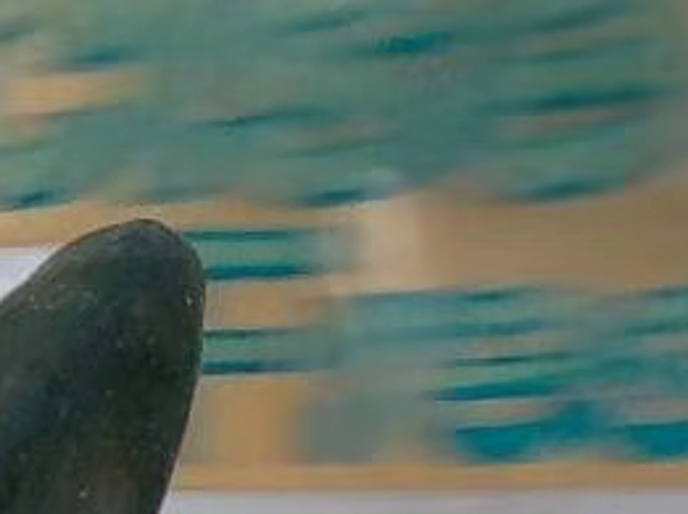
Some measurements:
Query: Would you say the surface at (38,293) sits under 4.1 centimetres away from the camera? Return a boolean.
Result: false
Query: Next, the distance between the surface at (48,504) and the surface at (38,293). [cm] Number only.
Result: 2.0
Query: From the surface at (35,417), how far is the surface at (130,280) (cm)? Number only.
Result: 2.0
